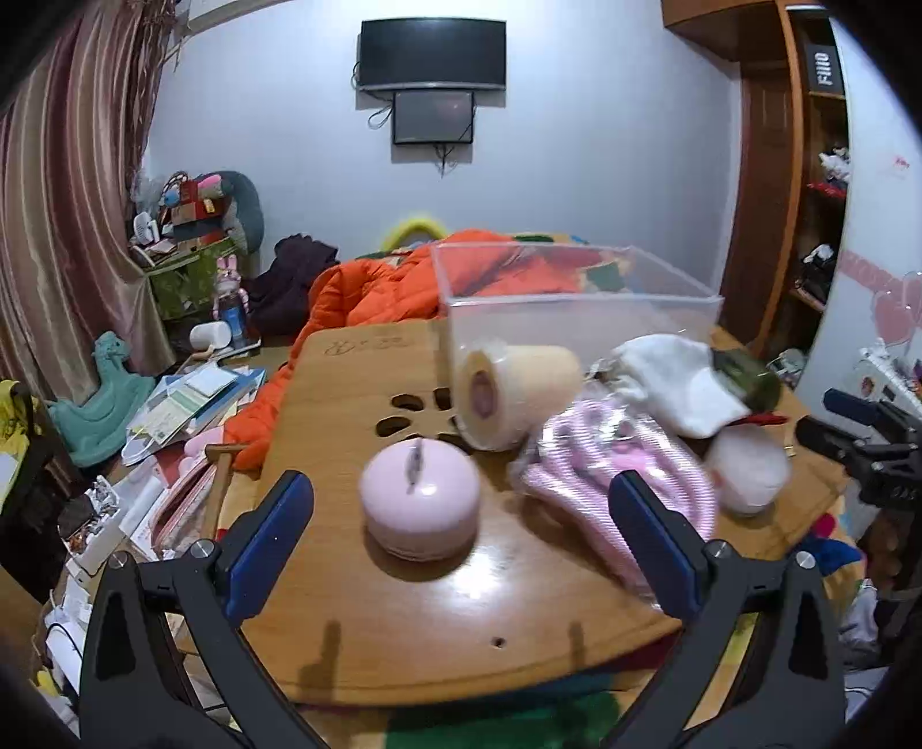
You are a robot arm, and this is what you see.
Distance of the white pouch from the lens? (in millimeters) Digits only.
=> 221
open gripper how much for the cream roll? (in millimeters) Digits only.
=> 78
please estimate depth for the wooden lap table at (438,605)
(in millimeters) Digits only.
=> 138
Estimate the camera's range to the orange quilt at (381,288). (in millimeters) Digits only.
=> 491
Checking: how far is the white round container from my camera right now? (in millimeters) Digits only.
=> 157
